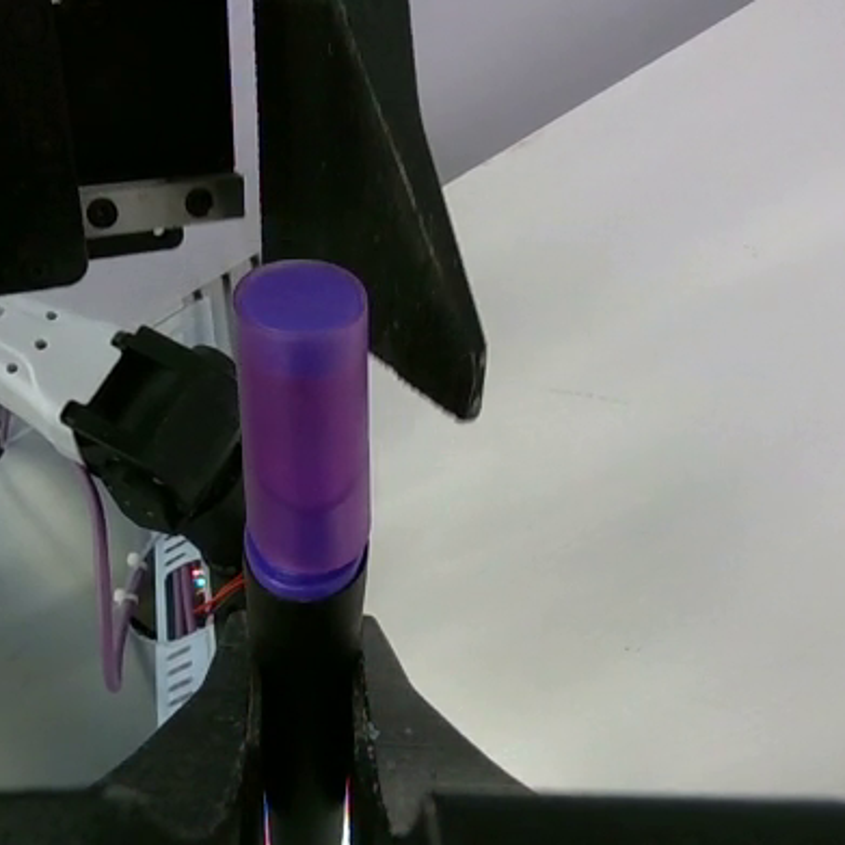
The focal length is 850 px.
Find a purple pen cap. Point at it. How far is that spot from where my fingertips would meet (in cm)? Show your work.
Where the fingertips would meet: at (313, 639), depth ≈ 14.9 cm
Purple pen cap: at (301, 312), depth ≈ 8.8 cm
Forward = object depth - fingertip depth = 8.8 - 14.9 = -6.1 cm
Right of the fingertips ≈ 0.0 cm
Down from the fingertips ≈ -4.2 cm
Distance = sqrt(forward^2 + right^2 + down^2) = sqrt((-6.1)^2 + 0.0^2 + (-4.2)^2) = 7.4 cm
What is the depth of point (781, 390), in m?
0.406
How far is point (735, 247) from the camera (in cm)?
46.9
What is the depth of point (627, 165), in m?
0.552
